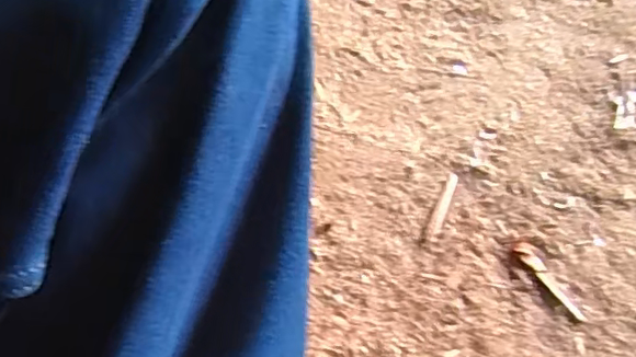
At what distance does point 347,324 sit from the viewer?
0.568 m

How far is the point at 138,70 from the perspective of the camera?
0.220 m

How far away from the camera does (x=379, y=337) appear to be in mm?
559

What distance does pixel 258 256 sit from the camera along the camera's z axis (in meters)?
0.267

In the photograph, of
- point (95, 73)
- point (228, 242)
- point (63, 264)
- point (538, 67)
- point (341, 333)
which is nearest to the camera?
point (95, 73)

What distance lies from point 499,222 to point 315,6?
16.32 inches

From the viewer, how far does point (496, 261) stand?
62.1 cm

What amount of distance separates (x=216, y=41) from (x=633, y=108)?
69.5cm

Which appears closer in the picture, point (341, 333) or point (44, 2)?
point (44, 2)

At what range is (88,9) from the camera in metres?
0.198

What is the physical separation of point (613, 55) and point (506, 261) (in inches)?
15.63

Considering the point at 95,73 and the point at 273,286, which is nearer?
the point at 95,73

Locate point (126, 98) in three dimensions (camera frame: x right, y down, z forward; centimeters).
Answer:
(-6.9, -2.9, 22.2)

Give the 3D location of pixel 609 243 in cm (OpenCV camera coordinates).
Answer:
(30.1, 6.7, 63.9)

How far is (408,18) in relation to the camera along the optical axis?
2.864ft

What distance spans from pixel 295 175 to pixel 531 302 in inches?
16.08

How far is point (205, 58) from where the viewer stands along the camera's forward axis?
221 mm

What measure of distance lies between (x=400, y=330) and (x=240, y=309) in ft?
1.094

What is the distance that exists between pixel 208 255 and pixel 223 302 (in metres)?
0.026

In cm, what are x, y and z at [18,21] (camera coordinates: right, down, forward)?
(-9.7, -5.1, 20.1)

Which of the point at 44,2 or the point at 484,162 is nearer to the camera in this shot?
the point at 44,2

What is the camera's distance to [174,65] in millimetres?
220

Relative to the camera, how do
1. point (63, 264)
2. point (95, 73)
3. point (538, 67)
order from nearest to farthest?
1. point (95, 73)
2. point (63, 264)
3. point (538, 67)
